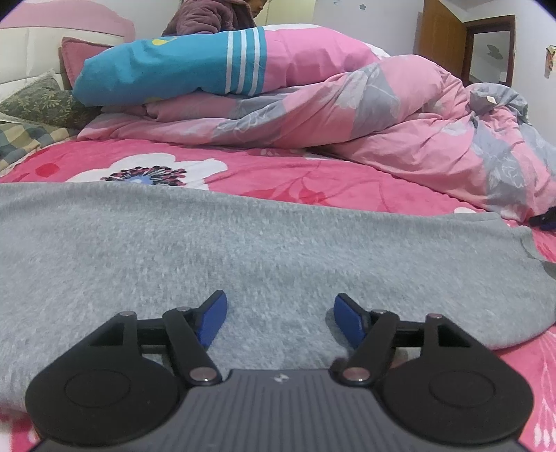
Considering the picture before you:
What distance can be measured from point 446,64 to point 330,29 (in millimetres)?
2287

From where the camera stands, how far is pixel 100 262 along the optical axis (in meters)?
0.151

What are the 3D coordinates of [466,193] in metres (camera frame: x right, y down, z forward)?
(0.407, -0.095, 0.452)

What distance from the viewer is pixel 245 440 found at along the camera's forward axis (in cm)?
4.0

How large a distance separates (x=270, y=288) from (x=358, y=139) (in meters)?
0.481

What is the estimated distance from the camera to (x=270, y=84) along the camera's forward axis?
1.477ft

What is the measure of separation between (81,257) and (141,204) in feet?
0.266

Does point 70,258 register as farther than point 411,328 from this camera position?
Yes

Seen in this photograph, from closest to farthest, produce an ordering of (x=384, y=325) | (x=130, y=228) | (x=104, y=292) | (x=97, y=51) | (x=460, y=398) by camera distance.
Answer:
1. (x=460, y=398)
2. (x=384, y=325)
3. (x=104, y=292)
4. (x=130, y=228)
5. (x=97, y=51)

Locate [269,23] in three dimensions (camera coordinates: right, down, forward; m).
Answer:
(-0.084, -1.642, 1.493)

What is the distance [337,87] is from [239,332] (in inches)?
19.03

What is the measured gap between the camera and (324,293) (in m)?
0.162

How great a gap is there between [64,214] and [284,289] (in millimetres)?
217

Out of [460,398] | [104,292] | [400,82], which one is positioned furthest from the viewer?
[400,82]

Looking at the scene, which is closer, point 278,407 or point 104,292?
point 278,407

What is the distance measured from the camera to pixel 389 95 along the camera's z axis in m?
0.481

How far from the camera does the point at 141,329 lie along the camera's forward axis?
82 millimetres

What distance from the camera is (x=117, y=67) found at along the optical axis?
1.221 ft

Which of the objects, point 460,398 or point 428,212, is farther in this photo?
point 428,212

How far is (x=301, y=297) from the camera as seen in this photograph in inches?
6.25

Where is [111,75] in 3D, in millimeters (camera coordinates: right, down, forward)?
(-354, -339, 376)

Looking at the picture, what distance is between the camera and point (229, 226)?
0.720 ft

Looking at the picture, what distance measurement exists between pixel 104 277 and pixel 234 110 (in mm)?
413
